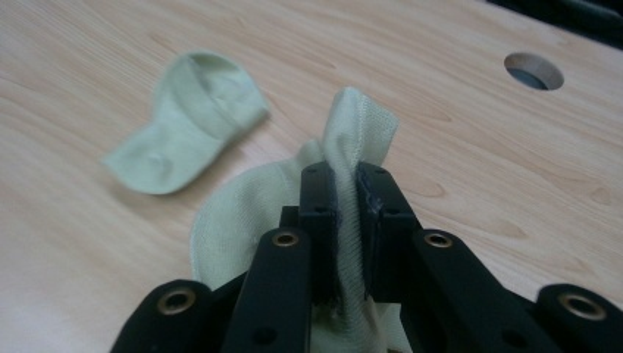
**Question:** Compute the depth of the surface at (41, 291) in camera coordinates. Report lengths in metres. Tell me briefly.
**Answer:** The camera is separated from the surface at (41, 291) by 0.151 meters.

**Question:** Is it the case that the surface at (334, 208) is closer to the camera than the surface at (595, 113)? (Y/N)
**Answer:** Y

**Question:** Relative to the camera, is the surface at (38, 240) farther off than the surface at (199, 30)? (Y/N)
**Answer:** N

**Question:** camera to the surface at (494, 63) distance pls
Report lengths in metres. Tell me briefly.
**Answer:** The surface at (494, 63) sits 0.276 meters from the camera.

